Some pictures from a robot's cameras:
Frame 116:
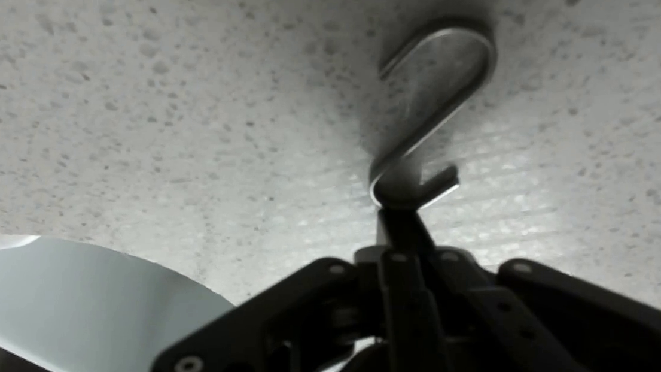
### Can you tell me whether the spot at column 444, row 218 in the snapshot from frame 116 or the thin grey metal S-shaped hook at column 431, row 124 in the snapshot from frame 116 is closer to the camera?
The thin grey metal S-shaped hook at column 431, row 124 in the snapshot from frame 116.

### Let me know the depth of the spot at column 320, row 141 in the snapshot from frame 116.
0.146 m.

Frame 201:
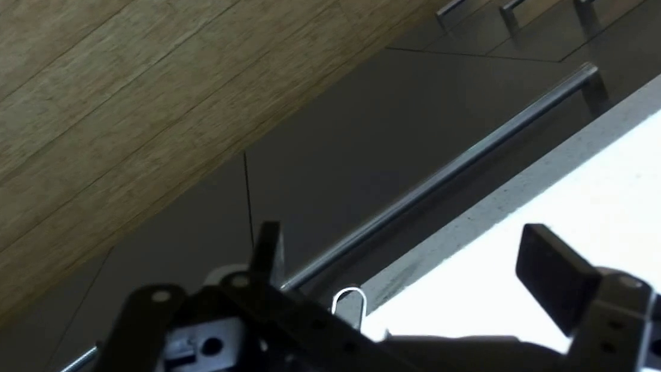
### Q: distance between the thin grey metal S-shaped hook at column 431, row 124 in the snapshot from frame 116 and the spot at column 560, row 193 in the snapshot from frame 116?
0.058 m.

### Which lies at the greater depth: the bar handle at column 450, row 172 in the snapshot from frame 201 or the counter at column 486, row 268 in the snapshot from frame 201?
The bar handle.

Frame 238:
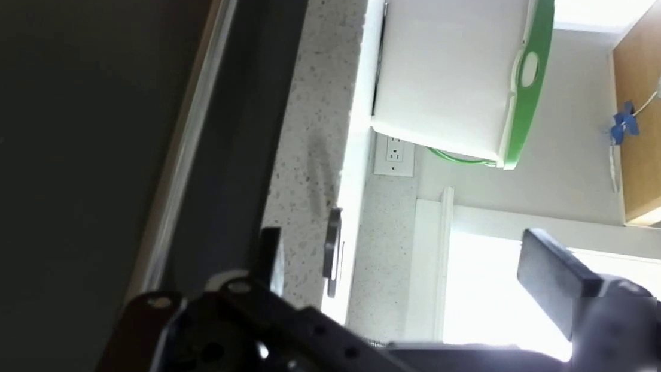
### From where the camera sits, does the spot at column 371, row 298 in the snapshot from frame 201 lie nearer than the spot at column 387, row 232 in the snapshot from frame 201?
Yes.

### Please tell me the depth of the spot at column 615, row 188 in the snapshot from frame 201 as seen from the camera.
0.334 m.

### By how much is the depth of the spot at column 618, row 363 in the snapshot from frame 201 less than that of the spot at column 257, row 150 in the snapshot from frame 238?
0.151 m.

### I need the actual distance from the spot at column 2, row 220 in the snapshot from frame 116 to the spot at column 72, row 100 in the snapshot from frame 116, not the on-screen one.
0.095 m.

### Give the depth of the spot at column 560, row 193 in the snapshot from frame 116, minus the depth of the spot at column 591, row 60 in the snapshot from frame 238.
-0.795 m.

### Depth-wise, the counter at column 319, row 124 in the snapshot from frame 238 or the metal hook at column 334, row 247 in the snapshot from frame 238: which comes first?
The metal hook.

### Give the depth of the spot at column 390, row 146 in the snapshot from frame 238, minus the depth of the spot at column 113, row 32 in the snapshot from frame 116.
0.780 m.

